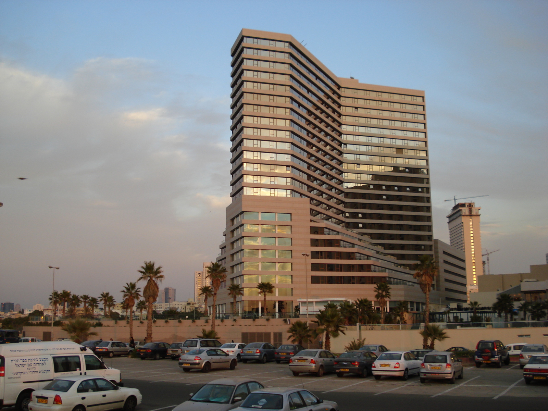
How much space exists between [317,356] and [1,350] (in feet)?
57.2

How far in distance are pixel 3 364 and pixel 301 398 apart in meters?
10.4

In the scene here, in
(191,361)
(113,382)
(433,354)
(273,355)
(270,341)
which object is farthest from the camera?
(270,341)

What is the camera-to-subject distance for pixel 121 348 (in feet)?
155

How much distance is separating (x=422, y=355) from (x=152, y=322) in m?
48.5

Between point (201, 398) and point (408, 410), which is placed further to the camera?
point (408, 410)

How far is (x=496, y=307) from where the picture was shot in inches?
3056

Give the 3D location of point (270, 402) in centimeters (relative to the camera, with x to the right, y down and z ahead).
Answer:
(-9, 483, 1161)

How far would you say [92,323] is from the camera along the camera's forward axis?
2815 inches

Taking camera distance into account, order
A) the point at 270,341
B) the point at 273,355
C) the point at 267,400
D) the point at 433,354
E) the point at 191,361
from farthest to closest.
the point at 270,341 > the point at 273,355 > the point at 191,361 > the point at 433,354 > the point at 267,400

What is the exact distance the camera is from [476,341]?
155ft

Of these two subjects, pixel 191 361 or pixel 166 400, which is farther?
pixel 191 361

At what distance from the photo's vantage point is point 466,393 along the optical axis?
2111cm

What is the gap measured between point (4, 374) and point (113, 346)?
107 feet

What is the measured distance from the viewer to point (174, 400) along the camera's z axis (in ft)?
62.0

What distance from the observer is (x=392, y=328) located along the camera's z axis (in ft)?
164

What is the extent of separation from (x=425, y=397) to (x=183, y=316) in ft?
183

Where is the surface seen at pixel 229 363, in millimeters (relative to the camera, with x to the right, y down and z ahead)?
(-2972, 10511, 31453)

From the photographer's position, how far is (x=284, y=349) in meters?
37.8

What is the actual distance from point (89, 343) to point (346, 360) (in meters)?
27.6

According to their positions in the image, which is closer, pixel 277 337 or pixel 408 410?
pixel 408 410

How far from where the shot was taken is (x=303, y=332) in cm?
4816

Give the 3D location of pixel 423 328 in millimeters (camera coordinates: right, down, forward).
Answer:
(15548, 12841, 49188)
